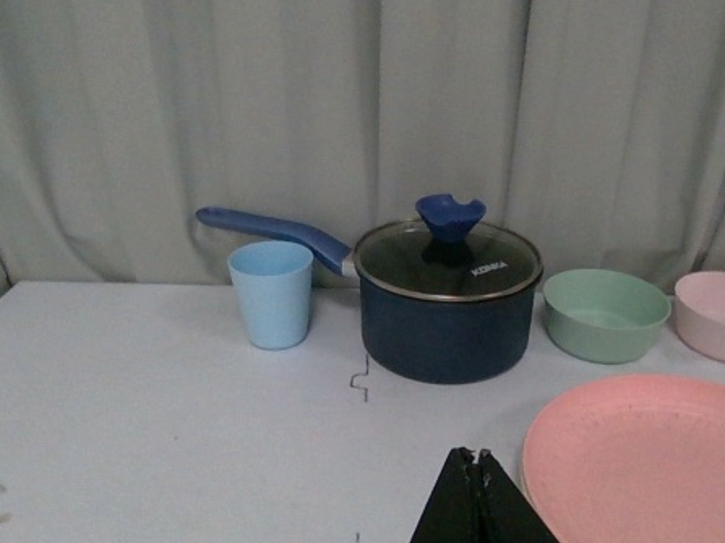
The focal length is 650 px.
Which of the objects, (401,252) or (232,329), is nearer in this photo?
(401,252)

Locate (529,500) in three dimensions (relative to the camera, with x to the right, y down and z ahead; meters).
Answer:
(0.107, 0.147, 0.401)

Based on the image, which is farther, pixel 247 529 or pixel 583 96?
pixel 583 96

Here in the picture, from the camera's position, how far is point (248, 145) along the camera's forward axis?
61.9cm

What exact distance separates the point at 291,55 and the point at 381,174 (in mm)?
132

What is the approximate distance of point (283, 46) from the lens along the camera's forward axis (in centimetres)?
57.4

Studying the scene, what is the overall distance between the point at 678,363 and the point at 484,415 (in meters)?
0.21

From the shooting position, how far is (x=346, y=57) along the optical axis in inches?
22.91

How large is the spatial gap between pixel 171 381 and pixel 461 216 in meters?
0.29

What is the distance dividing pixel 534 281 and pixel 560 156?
139 millimetres

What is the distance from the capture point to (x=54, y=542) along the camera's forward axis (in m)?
0.41

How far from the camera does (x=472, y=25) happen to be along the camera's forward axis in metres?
0.56

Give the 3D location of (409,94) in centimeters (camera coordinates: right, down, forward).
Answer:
(4.2, -15.7, 58.6)

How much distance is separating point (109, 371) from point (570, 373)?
41.3 centimetres

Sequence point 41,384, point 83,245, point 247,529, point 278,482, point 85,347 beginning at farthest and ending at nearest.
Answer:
point 83,245
point 85,347
point 41,384
point 278,482
point 247,529

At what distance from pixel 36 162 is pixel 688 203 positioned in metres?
0.64

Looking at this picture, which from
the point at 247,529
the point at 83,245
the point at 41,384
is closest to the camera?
the point at 247,529

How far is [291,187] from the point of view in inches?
25.26

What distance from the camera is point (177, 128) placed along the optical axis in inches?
24.53

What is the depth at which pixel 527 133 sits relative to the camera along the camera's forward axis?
595mm

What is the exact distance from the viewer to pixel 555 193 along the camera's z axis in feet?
2.07

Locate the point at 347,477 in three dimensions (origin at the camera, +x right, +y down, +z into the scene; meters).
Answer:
(-0.010, 0.148, 0.457)
